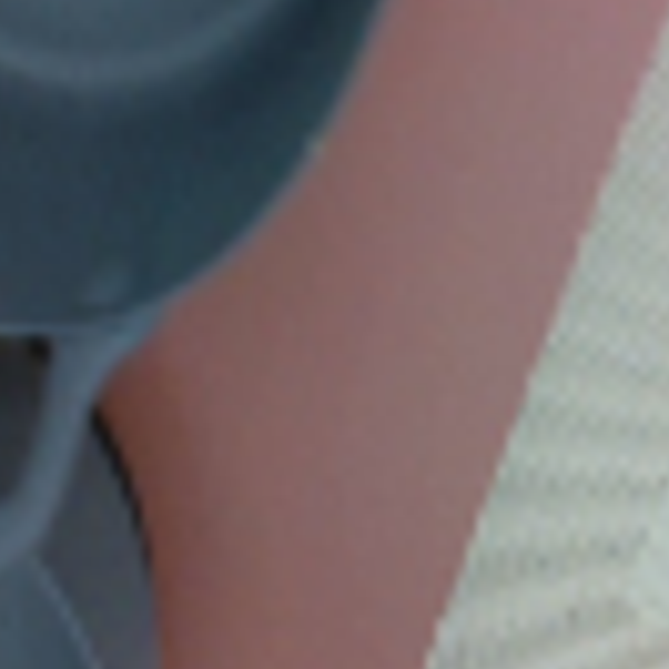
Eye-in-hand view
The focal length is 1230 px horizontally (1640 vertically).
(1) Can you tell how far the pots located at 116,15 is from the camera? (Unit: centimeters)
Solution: 26.0 cm
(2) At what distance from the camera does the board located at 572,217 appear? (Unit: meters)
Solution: 0.255 m
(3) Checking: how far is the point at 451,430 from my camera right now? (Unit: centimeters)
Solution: 26.3 cm
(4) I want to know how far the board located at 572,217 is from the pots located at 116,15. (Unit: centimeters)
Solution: 9.8 cm
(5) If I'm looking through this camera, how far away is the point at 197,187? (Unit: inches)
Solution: 8.8 in
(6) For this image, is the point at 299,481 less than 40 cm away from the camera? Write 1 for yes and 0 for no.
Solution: 1
